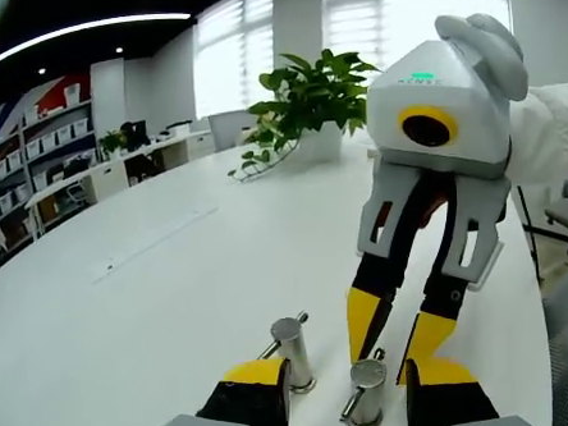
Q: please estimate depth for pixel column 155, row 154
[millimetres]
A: Approx. 3516mm
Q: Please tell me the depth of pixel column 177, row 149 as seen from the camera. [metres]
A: Approx. 3.130m
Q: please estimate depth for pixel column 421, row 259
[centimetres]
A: Approx. 30.9cm
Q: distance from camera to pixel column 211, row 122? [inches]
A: Approx. 61.9in
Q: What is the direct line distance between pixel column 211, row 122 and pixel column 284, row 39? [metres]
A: Approx. 1.706m
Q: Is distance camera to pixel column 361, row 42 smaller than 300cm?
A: Yep
